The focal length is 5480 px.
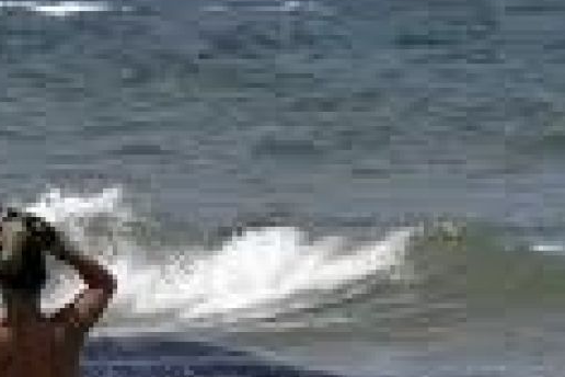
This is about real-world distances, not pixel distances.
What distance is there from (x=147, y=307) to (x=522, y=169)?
17.6 meters

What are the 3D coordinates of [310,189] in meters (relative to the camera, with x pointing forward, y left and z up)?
(52.32, -0.27, -0.01)

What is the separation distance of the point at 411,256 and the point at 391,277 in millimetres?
1433

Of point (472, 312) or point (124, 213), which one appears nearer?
point (472, 312)

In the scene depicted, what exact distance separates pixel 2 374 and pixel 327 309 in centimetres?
1994

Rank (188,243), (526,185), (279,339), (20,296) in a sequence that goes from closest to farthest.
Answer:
1. (20,296)
2. (279,339)
3. (188,243)
4. (526,185)

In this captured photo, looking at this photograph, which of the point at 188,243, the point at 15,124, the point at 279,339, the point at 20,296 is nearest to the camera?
the point at 20,296

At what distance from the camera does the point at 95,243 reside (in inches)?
1691

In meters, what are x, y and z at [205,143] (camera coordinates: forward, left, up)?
(62.53, 0.88, 0.52)

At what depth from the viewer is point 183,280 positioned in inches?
1586

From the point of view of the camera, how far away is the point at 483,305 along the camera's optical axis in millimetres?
36566

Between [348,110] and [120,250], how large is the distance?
28.2 meters

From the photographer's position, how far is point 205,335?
34.4 meters

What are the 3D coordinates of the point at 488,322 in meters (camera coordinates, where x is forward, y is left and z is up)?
(35.33, -1.33, -0.86)

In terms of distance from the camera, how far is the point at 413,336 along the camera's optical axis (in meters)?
33.9

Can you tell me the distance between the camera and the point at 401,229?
42999 millimetres

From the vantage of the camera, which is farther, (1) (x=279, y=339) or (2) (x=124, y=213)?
(2) (x=124, y=213)

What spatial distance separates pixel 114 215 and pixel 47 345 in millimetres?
28428

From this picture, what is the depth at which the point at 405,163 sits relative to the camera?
5710cm

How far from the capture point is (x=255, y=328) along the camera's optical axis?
114 ft

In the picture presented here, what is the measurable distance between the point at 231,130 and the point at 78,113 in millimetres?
7789

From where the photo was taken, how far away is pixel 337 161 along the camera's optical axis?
190 ft
